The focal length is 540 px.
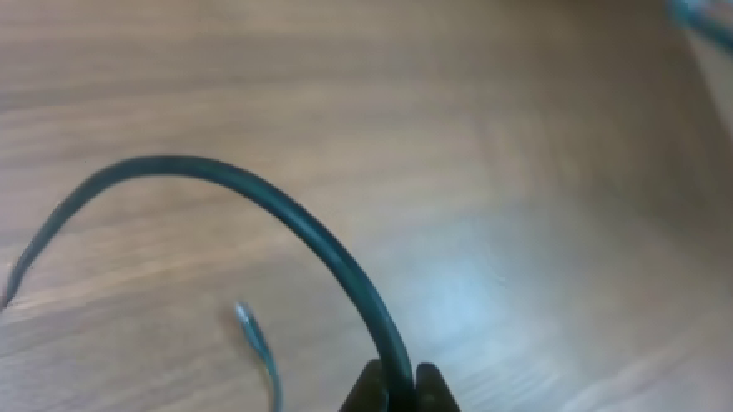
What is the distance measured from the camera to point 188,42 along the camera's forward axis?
1.527ft

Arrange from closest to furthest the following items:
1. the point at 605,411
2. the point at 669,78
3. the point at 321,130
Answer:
the point at 321,130 → the point at 605,411 → the point at 669,78

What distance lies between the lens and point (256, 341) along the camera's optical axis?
1.363ft

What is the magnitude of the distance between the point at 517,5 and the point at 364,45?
0.264 m

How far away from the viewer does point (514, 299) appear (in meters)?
0.540

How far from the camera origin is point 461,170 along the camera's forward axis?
56.0 cm

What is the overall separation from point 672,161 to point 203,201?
0.659 metres

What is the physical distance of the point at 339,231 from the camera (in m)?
0.475

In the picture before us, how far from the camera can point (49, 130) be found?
39.7 centimetres

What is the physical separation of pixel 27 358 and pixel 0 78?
194 millimetres

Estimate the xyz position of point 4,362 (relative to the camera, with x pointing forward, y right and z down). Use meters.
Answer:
(0.346, -0.220, 0.096)

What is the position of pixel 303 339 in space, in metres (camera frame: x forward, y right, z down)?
(0.432, -0.049, 0.105)

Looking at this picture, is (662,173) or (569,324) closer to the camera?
(569,324)

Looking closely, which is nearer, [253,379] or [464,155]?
[253,379]

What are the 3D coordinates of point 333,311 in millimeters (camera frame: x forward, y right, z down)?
(450, -26, 87)

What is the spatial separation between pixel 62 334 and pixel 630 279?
0.581m

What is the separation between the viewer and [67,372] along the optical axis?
0.358 metres

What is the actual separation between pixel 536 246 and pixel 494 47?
0.818 ft

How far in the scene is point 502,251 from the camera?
0.552 meters

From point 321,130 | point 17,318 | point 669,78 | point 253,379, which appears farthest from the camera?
point 669,78

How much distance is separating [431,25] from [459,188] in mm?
196

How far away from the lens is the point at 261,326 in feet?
1.381

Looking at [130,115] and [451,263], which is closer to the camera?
[130,115]
